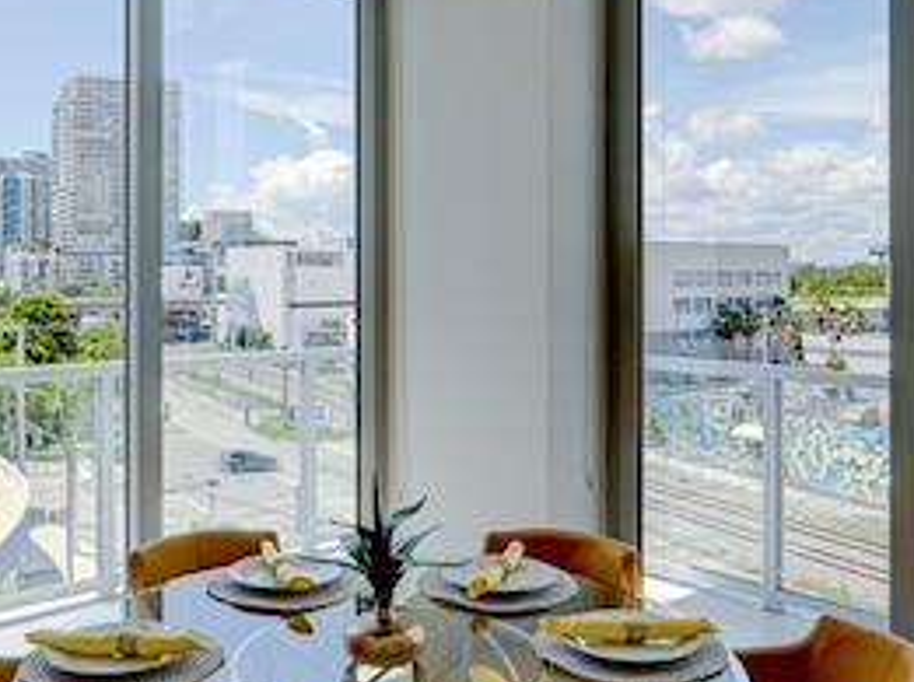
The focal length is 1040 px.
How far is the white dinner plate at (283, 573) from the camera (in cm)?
239.9
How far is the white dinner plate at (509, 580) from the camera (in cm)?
238.9
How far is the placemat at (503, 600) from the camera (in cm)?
231.3
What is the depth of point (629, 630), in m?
1.995
